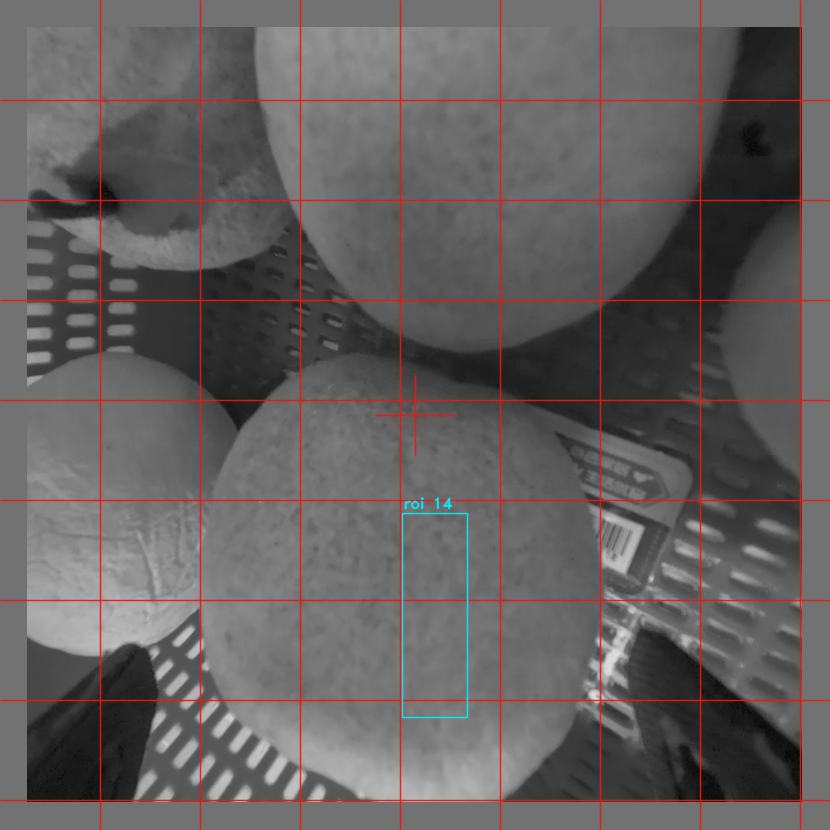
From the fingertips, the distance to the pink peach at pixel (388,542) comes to 3.6 cm.
